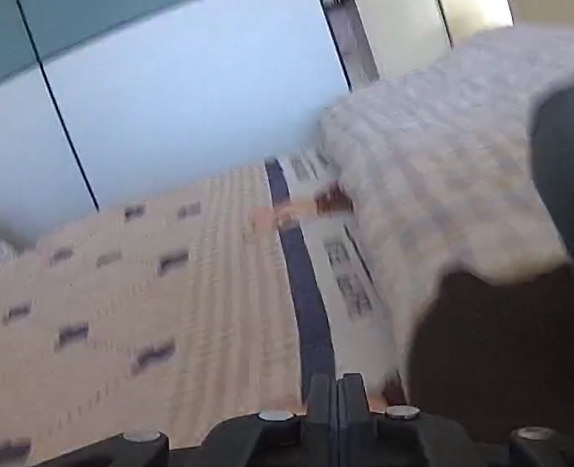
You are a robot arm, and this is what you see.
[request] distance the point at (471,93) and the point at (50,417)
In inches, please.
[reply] 33.3 in.
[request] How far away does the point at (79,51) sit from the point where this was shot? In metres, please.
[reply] 1.725 m.
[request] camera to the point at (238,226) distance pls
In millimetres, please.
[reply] 1048 mm.
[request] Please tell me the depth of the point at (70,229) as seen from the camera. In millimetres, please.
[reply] 1456 mm.
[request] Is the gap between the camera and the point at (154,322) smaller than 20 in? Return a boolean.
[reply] False
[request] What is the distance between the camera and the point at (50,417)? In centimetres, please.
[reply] 63.6 cm.
